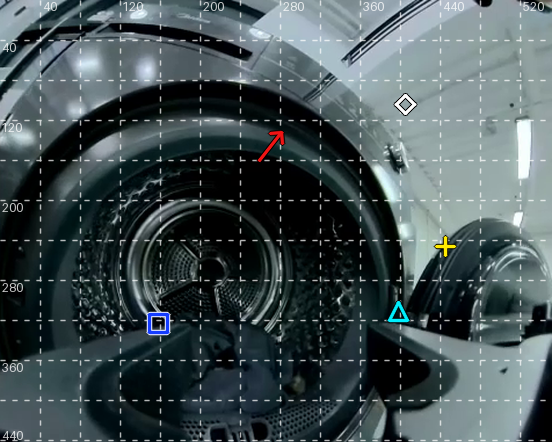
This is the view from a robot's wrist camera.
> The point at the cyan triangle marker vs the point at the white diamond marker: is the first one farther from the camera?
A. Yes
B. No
B. No
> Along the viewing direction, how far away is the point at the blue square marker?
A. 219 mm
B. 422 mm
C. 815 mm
B. 422 mm
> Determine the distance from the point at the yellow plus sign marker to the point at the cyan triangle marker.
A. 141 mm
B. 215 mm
A. 141 mm
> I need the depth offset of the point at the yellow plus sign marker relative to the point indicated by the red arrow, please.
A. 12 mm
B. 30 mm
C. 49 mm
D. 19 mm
C. 49 mm
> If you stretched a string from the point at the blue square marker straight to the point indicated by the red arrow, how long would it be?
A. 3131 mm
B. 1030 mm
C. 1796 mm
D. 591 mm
D. 591 mm
